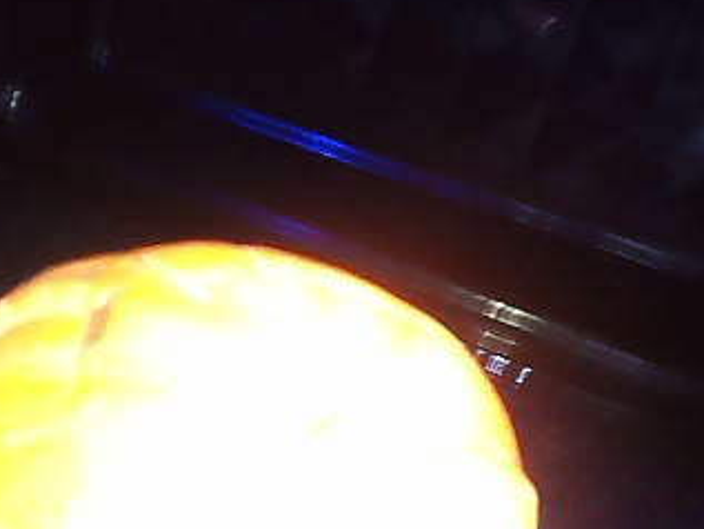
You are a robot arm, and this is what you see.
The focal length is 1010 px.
Q1. Camera-to-orange seen at [169, 503] range in cm? Answer in JSON.
A1. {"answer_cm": 8.0}

Q2. Camera-to-spot at [25, 481] range in cm? Answer in JSON.
A2. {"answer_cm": 8.0}

Q3. Camera-to-spot at [127, 336] range in cm? Answer in JSON.
A3. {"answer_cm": 9.0}

Q4. Camera-to-spot at [225, 338] range in cm? Answer in JSON.
A4. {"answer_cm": 9.2}

